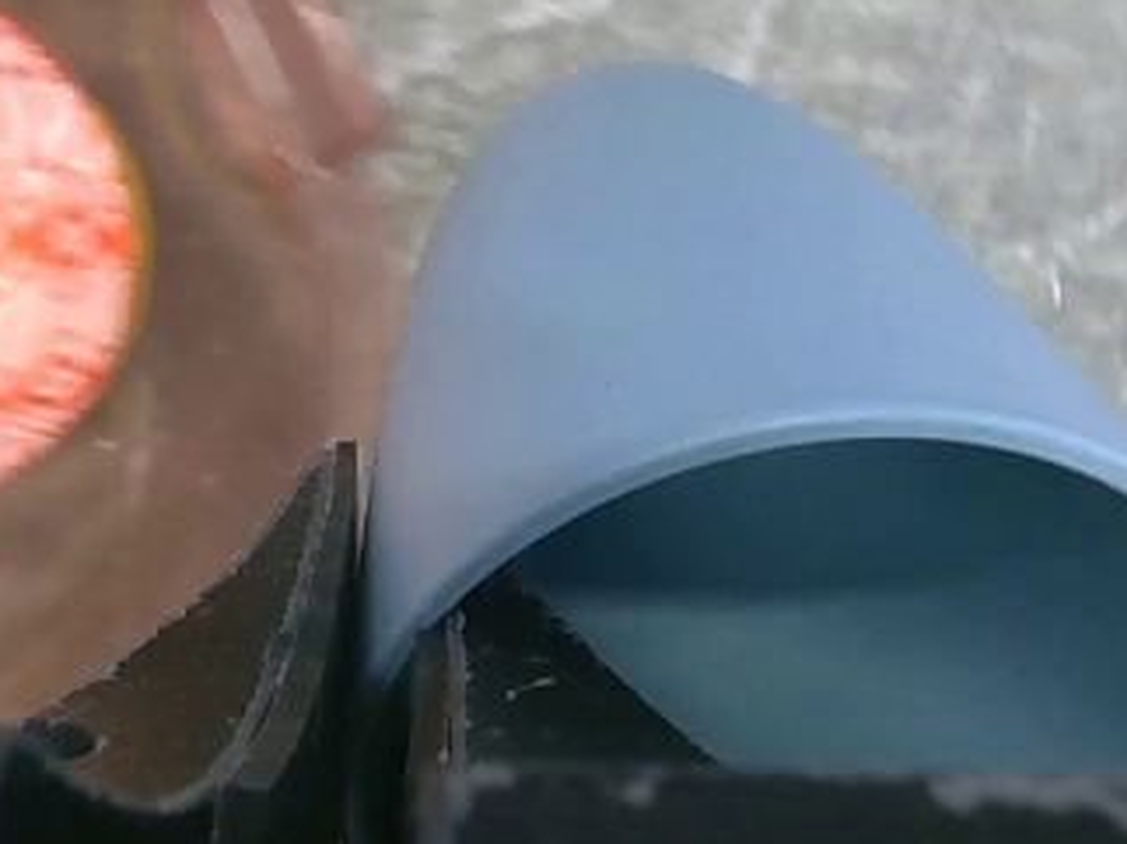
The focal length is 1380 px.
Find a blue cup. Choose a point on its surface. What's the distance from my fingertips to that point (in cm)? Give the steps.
Where the fingertips would meet: pixel (405, 498), depth: about 14.9 cm
Blue cup: pixel (817, 432), depth: about 9.8 cm
Ahead = object depth - fingertip depth = 9.8 - 14.9 = -5.1 cm
Right of the fingertips: about 3.1 cm
Down from the fingertips: about -1.1 cm
Distance = sqrt(ahead^2 + right^2 + down^2) = sqrt((-5.1)^2 + 3.1^2 + (-1.1)^2) = 6.1 cm
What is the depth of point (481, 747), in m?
0.075
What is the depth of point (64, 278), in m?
0.320
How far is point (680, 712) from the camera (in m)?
0.159
